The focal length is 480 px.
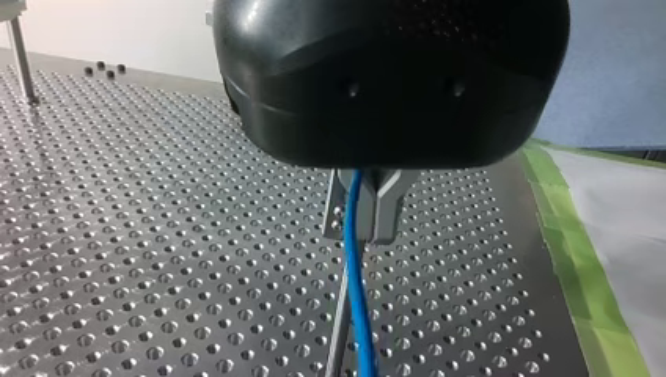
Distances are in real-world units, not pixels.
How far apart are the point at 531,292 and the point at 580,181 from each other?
0.245 meters

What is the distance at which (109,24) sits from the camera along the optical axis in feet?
3.451

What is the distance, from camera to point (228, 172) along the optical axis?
455 millimetres

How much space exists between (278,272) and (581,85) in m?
0.627

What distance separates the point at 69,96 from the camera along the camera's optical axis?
22.09 inches

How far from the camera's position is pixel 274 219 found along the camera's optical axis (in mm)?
397

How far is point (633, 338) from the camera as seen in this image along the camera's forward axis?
328 millimetres

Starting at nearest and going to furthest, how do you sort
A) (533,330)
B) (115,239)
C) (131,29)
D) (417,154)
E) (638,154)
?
(417,154) → (533,330) → (115,239) → (638,154) → (131,29)

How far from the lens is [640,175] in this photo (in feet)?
1.920

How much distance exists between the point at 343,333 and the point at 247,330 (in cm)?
7.7

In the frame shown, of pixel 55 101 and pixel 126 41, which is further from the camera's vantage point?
pixel 126 41

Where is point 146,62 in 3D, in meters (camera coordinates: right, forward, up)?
(-0.429, 1.074, 0.317)

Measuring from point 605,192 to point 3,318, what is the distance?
21.76 inches

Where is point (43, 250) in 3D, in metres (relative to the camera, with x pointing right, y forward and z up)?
(-0.202, 0.328, -0.032)

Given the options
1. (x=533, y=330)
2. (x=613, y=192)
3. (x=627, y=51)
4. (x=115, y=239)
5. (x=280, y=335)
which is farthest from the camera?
(x=627, y=51)

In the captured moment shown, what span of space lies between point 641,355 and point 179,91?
22.08 inches

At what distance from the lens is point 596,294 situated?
36.4 cm

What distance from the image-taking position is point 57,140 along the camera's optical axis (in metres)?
0.464

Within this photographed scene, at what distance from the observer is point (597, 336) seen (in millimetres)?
324

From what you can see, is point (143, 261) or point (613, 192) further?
point (613, 192)

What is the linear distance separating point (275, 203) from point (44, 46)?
921mm

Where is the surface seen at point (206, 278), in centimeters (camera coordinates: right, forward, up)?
(-8.9, 32.4, -5.1)

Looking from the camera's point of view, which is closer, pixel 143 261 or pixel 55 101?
pixel 143 261
